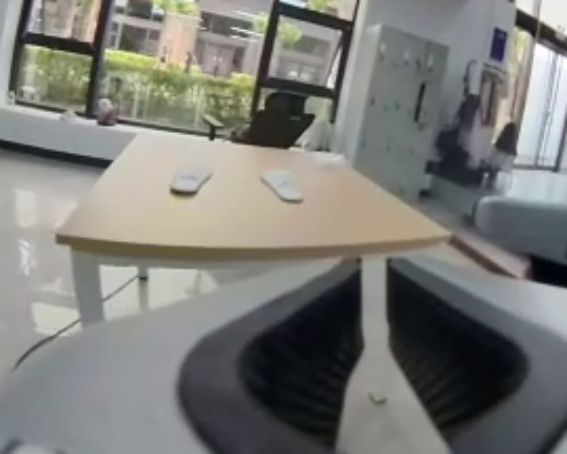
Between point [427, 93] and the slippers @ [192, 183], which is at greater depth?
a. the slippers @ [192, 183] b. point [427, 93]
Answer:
b.
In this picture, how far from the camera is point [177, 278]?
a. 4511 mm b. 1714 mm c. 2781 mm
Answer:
b.
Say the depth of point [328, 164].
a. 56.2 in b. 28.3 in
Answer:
a.
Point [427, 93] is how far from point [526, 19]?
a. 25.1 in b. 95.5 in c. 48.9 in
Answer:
b.
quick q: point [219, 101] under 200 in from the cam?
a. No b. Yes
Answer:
b.
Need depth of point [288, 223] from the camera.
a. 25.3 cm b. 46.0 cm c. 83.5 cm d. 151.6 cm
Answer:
c.
